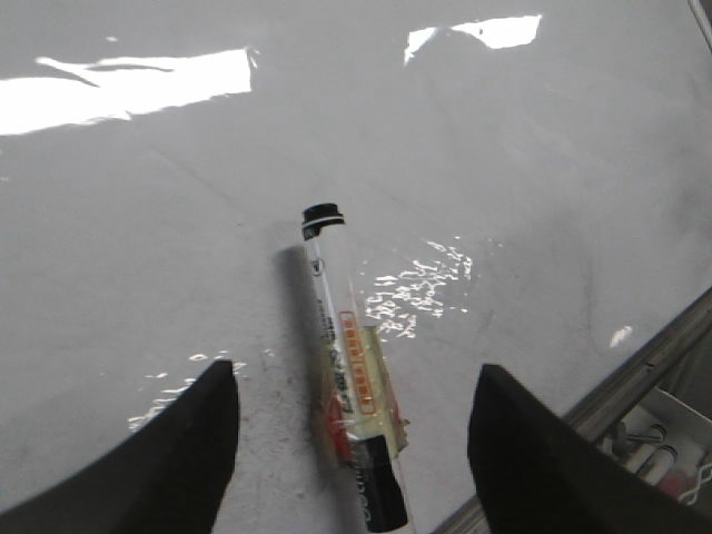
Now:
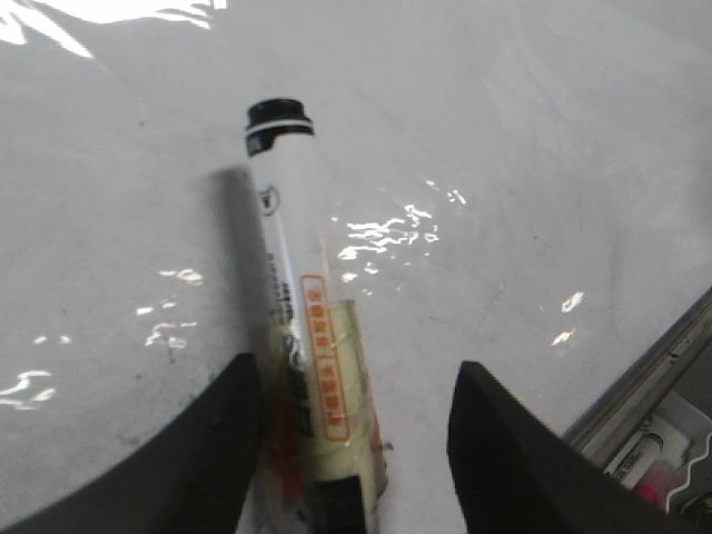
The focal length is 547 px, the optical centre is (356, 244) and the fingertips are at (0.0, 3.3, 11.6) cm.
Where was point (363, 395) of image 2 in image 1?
[383, 385]
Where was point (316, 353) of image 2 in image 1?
[351, 360]
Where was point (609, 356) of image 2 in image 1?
[588, 366]
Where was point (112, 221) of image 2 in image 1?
[227, 286]
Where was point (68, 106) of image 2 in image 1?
[199, 220]
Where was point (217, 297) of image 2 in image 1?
[289, 329]
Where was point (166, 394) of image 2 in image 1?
[262, 390]
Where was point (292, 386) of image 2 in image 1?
[337, 382]
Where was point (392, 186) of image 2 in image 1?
[401, 247]
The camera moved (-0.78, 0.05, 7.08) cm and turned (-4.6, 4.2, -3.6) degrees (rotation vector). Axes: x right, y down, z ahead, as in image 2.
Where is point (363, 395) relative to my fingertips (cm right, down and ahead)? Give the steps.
In image 1: (383, 385)
Lens distortion: small
Without the rotation = (383, 385) rotated by (4.6, -4.2, 3.6) degrees = (335, 339)
Parallax in y = 339 − 395 = -56 px
Pixels from centre = 339 − 244 = 95 px
Depth = (focal length × move down − pixels from centre × move ahead) / parallax = (547 × 0.05 − 95 × 7.08) / (-56) = (27.35 − 672.6) / (-56) = -645.25 / (-56) = 11.5 cm
Right of the camera = (x − centre x) × depth / focal length = (363 − 356) × 11.5 / 547 = 0.1 cm
Down from the camera = (y − centre y) × depth / focal length = (395 − 244) × 11.5 / 547 = 3.2 cm
Offset = (right, down, depth) − fingertips = (0.1, 3.2, 11.5) − (0.0, 3.3, 11.6) = (0.1, -0.1, -0.1) cm
Between the fingers? yes
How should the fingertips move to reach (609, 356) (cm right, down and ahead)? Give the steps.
In image 1: (588, 366)
Lens distortion: small
Without the rotation = (588, 366) rotated by (4.6, -4.2, 3.6) degrees = (533, 330)
Parallax in x = 533 − 609 = -76 px
Pixels from centre = 533 − 356 = 177 px
Depth = (focal length × move right − pixels from centre × move ahead) / parallax = (547 × (-0.78) − 177 × 7.08) / (-76) = (-426.66 − 1253.16) / (-76) = -1679.82 / (-76) = 22.1 cm
Right of the camera = (x − centre x) × depth / focal length = (609 − 356) × 22.1 / 547 = 10.2 cm
Down from the camera = (y − centre y) × depth / focal length = (356 − 244) × 22.1 / 547 = 4.5 cm
Offset = (right, down, depth) − fingertips = (10.2, 4.5, 22.1) − (0.0, 3.3, 11.6) = (10.2, 1.2, 10.5) cm
Between the fingers? no
